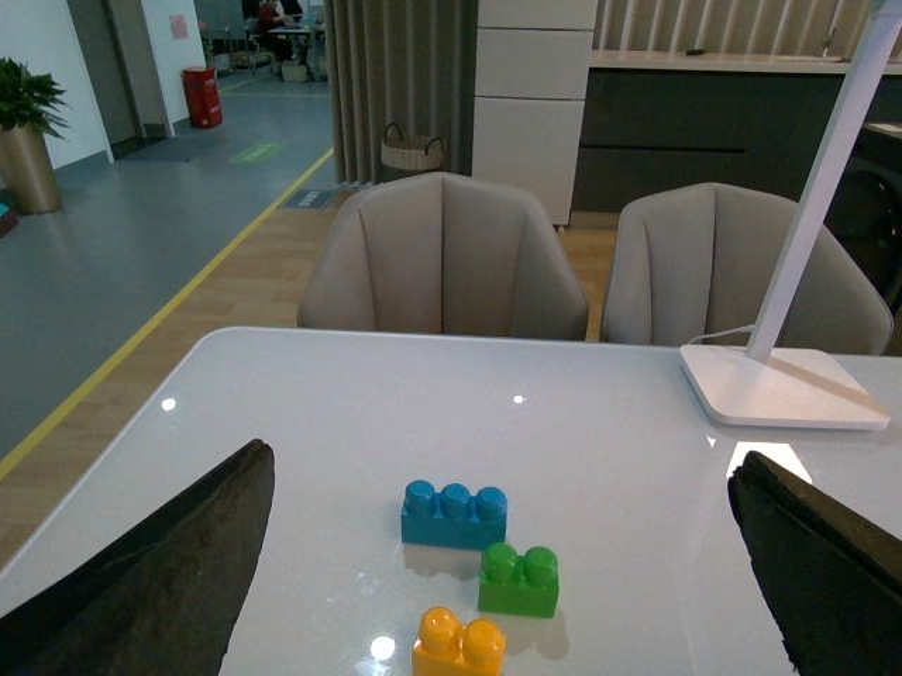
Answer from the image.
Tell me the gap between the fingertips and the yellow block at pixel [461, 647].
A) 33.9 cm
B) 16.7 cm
A)
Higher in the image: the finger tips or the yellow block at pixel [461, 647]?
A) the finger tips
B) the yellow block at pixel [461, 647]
A)
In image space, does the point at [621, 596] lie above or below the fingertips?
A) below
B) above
A)
